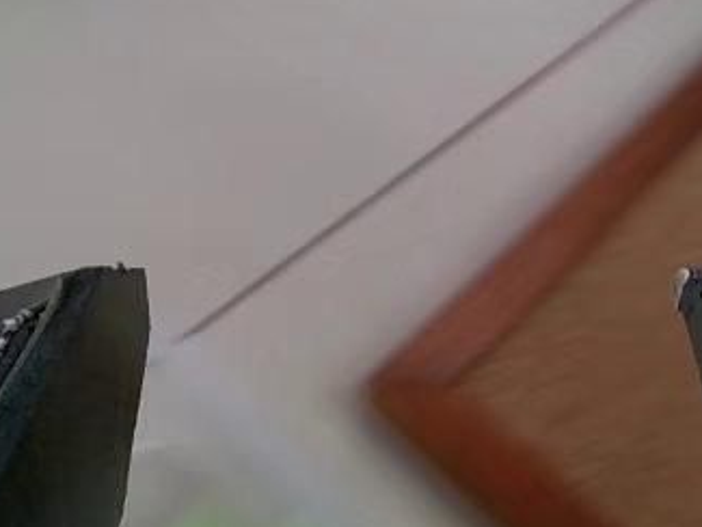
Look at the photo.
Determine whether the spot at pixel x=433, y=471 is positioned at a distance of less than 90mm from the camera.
no

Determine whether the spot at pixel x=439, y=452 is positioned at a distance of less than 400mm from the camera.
yes

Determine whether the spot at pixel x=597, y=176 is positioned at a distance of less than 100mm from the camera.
no

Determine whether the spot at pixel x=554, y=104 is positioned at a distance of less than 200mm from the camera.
no

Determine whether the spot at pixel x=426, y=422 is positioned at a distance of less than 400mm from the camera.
yes

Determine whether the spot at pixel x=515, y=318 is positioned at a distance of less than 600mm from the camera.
yes

